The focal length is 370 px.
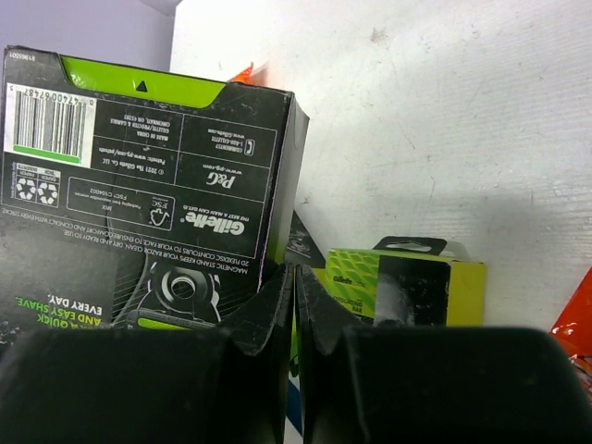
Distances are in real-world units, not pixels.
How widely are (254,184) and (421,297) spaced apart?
148mm

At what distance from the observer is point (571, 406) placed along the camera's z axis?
2.9cm

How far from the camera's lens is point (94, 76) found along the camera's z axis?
11.6cm

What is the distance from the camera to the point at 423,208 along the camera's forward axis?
0.928 feet

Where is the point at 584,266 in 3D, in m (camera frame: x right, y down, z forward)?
(0.166, 0.026, 0.206)

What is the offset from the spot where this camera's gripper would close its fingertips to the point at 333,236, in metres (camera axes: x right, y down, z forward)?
(0.040, -0.004, 0.198)

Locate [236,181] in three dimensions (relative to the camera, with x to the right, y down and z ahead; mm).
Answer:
(-18, -12, 115)

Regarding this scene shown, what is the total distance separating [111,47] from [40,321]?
69.3 centimetres

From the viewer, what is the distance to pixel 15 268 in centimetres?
12.6

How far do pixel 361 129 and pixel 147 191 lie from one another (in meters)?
0.257

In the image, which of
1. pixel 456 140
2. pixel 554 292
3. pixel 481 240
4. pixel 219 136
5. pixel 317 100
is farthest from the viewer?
pixel 317 100

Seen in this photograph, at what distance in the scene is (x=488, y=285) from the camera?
0.241 meters

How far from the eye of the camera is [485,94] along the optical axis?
0.844 ft

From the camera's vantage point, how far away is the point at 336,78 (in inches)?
14.50

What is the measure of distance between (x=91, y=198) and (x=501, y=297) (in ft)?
0.787

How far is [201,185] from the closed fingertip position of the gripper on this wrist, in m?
0.052

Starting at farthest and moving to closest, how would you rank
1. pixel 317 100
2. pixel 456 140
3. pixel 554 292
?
pixel 317 100
pixel 456 140
pixel 554 292

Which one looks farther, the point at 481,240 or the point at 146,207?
the point at 481,240

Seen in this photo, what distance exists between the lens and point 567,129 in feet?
0.718

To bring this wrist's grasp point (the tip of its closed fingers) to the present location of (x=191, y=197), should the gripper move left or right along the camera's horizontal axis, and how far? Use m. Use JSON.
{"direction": "left", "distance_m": 0.030}

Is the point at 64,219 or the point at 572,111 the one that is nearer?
the point at 64,219

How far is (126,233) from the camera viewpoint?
0.392 feet

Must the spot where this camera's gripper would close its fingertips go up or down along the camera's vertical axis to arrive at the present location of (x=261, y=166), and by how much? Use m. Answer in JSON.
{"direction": "up", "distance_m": 0.036}

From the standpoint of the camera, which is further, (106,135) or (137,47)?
(137,47)

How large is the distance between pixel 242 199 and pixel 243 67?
1.444 ft

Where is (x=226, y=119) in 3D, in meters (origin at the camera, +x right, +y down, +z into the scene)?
(-0.021, -0.031, 0.113)

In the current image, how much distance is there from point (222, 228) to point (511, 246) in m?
0.202
